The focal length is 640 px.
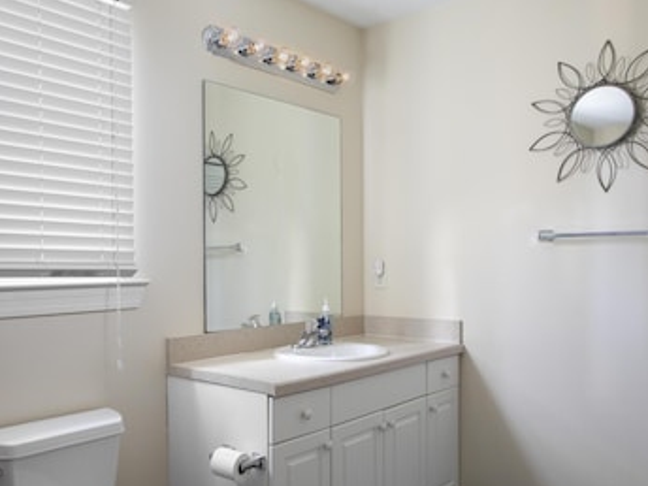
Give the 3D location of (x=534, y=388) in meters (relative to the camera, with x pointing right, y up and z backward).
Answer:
(0.90, -0.64, -2.84)

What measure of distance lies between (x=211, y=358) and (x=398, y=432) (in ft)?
2.66

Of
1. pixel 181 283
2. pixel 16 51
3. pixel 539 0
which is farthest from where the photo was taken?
pixel 539 0

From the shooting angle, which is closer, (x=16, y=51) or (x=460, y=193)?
(x=16, y=51)

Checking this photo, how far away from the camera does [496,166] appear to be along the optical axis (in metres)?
2.96

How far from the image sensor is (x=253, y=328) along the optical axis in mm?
2713

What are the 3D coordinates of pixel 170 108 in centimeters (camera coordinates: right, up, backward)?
(-58, 50, -240)

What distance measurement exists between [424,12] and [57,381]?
7.80ft

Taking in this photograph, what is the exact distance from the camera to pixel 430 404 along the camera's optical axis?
2801 millimetres

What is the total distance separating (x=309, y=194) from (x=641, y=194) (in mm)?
1365

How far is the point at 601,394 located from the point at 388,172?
1.40 meters

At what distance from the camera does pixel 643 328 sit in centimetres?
259

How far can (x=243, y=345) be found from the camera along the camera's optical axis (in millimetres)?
2653

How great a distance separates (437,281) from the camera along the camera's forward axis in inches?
123

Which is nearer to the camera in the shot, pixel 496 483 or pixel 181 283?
pixel 181 283

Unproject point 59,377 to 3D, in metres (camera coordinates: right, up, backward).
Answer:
(-0.87, -0.44, -2.01)

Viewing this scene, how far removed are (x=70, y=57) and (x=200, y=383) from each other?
1.19 m

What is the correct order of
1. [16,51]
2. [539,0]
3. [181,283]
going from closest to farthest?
1. [16,51]
2. [181,283]
3. [539,0]

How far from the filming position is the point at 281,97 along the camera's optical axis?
114 inches

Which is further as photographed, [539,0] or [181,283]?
[539,0]

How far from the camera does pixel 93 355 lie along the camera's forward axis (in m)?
2.11

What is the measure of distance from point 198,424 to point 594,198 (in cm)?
180

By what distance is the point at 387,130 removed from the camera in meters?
3.32
